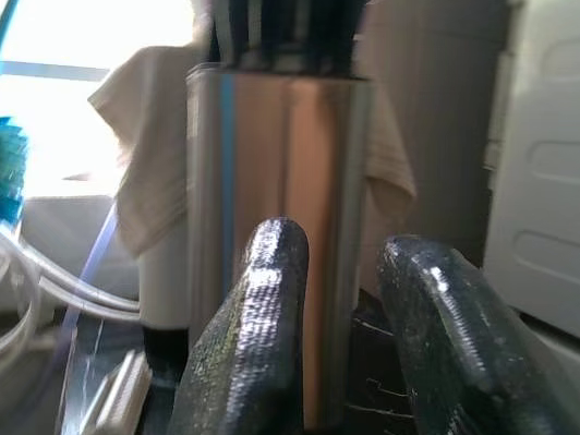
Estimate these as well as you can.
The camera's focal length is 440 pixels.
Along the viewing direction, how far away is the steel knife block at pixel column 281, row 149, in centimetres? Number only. 25.4
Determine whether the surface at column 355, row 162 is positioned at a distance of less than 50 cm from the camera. Yes
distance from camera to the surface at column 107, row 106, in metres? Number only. 0.341
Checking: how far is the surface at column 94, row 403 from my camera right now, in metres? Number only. 0.299
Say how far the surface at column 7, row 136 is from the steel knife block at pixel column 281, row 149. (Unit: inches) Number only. 7.7
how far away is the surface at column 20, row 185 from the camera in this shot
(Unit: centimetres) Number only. 29.3
